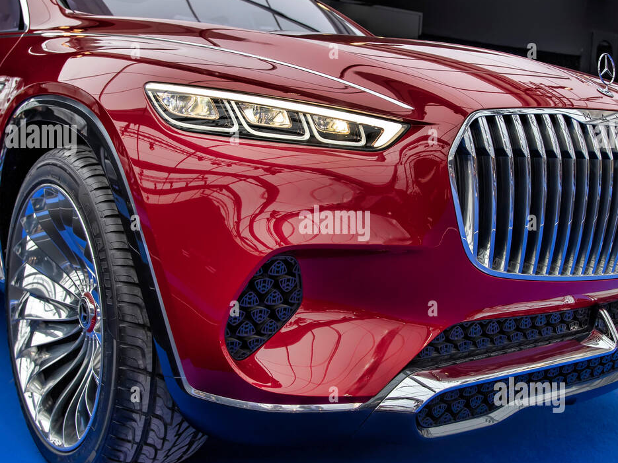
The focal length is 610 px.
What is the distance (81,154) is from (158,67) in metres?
0.29

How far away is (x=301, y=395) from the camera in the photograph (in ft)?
3.60

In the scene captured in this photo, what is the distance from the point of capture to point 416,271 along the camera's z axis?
1153 mm

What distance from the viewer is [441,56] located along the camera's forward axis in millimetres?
1520

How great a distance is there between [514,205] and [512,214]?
0.02 m

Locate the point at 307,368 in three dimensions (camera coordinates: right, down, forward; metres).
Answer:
(0.00, 0.25, 1.11)

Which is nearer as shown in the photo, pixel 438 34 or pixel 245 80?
pixel 245 80

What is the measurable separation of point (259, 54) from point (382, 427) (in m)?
0.83

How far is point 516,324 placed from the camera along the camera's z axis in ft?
4.37

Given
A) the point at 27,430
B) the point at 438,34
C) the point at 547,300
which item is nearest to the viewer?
the point at 547,300

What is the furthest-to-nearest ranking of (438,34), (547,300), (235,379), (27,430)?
1. (438,34)
2. (27,430)
3. (547,300)
4. (235,379)

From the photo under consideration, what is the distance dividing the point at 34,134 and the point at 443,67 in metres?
1.05

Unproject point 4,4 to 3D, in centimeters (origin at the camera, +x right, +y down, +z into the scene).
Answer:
(-105, -78, 218)

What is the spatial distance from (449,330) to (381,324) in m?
0.18

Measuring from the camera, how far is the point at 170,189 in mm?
1141

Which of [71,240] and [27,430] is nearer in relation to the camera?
[71,240]

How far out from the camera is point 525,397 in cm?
130

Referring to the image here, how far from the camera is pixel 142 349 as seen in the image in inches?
48.5

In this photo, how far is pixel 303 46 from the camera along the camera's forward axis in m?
1.43

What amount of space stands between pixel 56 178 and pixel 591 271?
49.4 inches

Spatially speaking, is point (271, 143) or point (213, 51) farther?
point (213, 51)

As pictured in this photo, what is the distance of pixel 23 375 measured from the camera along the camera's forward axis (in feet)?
5.42

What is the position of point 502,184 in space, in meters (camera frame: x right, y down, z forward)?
(0.39, -0.09, 1.21)
